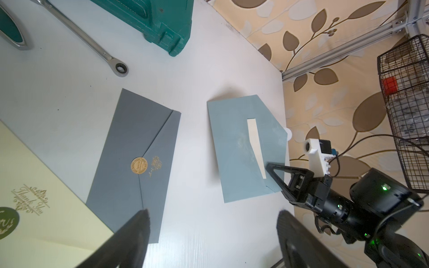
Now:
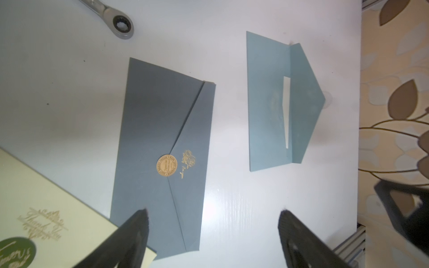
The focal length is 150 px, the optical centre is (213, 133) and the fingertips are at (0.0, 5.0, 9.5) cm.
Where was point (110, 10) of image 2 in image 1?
[114, 60]
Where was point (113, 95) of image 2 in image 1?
[106, 110]
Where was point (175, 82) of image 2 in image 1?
[152, 108]
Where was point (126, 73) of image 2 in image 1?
[118, 97]
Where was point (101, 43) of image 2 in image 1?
[104, 77]
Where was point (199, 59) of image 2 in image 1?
[170, 96]
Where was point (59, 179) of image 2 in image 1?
[53, 164]
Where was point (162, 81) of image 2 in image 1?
[143, 106]
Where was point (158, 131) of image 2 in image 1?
[135, 139]
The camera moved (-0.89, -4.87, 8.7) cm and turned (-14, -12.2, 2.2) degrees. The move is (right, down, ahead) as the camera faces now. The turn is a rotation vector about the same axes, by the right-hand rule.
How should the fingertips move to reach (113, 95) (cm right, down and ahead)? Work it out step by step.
Same point in image 1: (106, 110)
Lens distortion: small
Without the rotation = (106, 110) rotated by (14, 12.2, -2.2) degrees = (142, 79)
Shift in x = 142 - 113 = 29 px
Pixels from centre = 142 - 213 = -71 px
Depth = (focal length * move right - pixels from centre * move ahead) / shift = (150 * (-0.89) - (-71) * 8.7) / 29 = (-133.5 - (-617.7)) / 29 = 484.2 / 29 = 16.7 cm
Right of the camera ≈ -11.2 cm
Down from the camera ≈ -4.0 cm
From the fingertips = (right, down, depth) - fingertips = (-11.2, -4.0, 16.7) - (0.0, 5.0, 9.5) = (-11.2, -9.0, 7.2) cm
Between the fingers? no
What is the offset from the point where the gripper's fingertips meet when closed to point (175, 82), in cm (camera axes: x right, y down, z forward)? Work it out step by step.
Same point in image 1: (152, 108)
Lens distortion: small
Without the rotation = (152, 108) rotated by (14, 12.2, -2.2) degrees = (182, 73)
Shift in y = 73 - 82 = -9 px, too small to triangulate
Depth ≈ 19.1 cm
Right of the camera ≈ -4.9 cm
Down from the camera ≈ -6.1 cm
From the fingertips = (right, down, depth) - fingertips = (-4.9, -6.1, 19.1) - (0.0, 5.0, 9.5) = (-4.9, -11.1, 9.6) cm
Between the fingers? no
